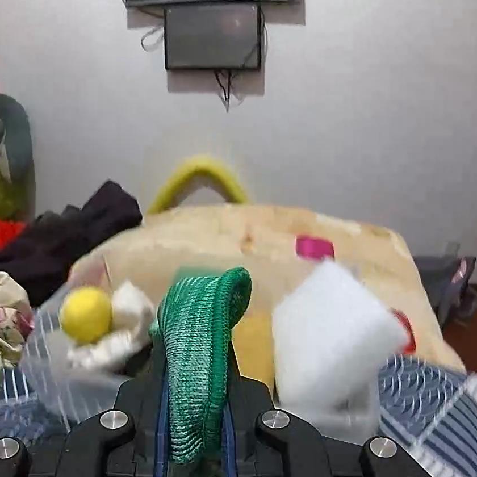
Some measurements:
> Could you tell me whether the yellow ball would fit into a gap 20mm wide? (yes/no)
No
> Distance of the yellow ball from the lens? Answer in millimeters. Leave out the unit.
278
